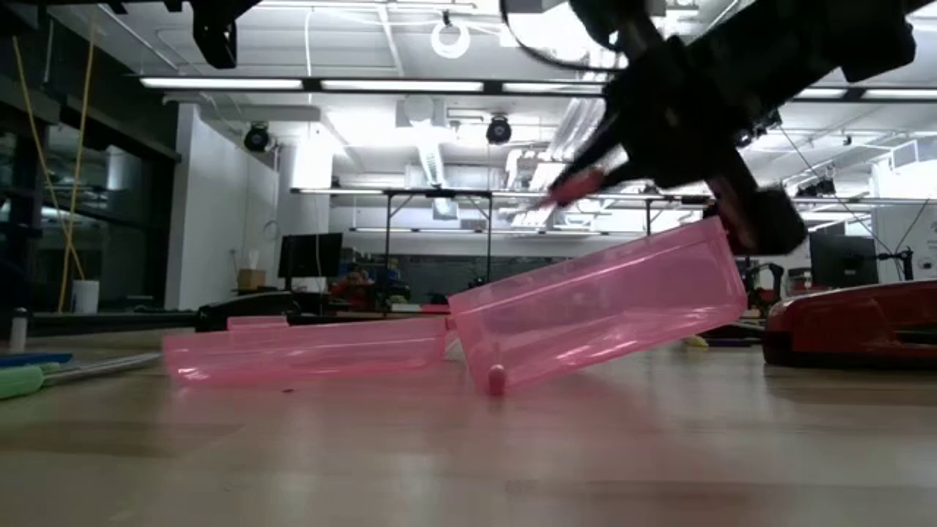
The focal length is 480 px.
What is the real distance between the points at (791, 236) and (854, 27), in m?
0.115
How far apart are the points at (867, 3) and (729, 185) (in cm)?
11.1
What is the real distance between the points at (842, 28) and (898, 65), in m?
0.054
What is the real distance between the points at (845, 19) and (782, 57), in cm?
4.1
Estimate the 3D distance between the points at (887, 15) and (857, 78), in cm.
4.5
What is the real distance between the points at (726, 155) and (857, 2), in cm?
10.1
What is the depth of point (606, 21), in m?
0.285
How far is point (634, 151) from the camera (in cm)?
33.9
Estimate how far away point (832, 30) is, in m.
0.246
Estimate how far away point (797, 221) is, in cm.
24.4
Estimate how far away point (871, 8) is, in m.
0.248
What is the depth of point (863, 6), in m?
0.247
